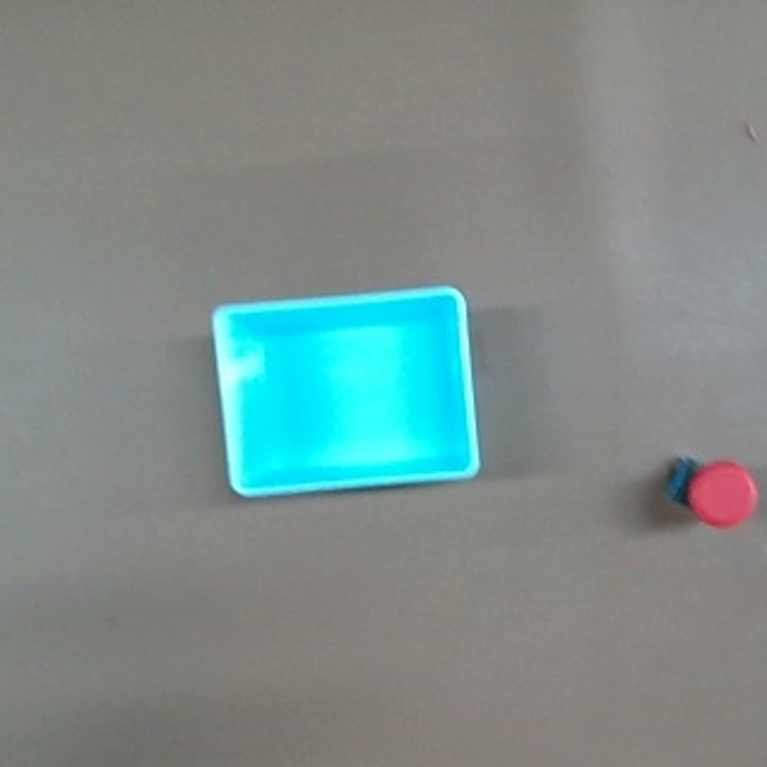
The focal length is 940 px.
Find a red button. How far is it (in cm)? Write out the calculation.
Position in the image: (722, 494)
Edges: (688, 495), (758, 495)
Size in pixels = 758 - 688 = 70 px
Real size ≈ 4.0 cm
Distance from the camera = focal length * real size / size in pixels = 940 * 4.0 / 70 = 53.7 cm
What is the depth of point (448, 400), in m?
0.607
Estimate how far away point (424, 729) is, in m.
0.627
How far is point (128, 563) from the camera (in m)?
0.616
